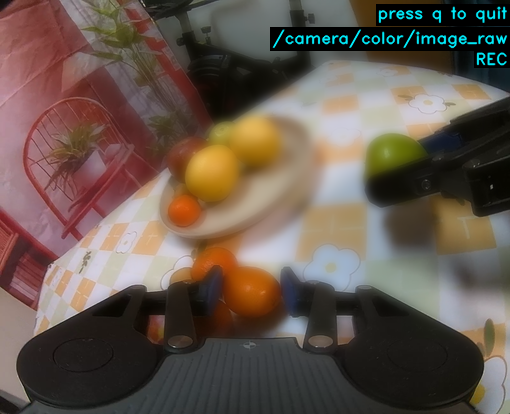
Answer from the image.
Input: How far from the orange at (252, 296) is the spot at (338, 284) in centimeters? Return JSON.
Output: {"value_cm": 7.5}
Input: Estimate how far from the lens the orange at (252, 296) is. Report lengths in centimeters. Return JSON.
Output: {"value_cm": 14.2}
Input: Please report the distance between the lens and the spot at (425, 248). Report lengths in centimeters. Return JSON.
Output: {"value_cm": 15.5}
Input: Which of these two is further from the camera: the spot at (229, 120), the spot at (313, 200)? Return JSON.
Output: {"value": "spot at (229, 120)"}
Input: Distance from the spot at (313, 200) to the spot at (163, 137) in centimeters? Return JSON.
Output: {"value_cm": 96.1}
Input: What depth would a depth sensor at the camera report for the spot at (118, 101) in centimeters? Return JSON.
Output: {"value_cm": 77.5}
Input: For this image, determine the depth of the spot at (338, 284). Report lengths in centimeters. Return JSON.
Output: {"value_cm": 17.3}
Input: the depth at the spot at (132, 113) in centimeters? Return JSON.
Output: {"value_cm": 84.5}
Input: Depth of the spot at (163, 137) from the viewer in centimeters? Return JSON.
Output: {"value_cm": 100.6}
